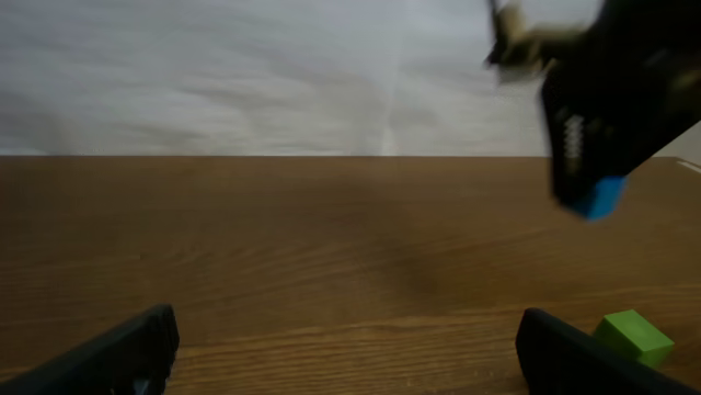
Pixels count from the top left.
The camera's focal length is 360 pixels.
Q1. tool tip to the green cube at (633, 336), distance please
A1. 22.8 centimetres.

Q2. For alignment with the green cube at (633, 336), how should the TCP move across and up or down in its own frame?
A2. 17.7 centimetres right, then 10.2 centimetres down.

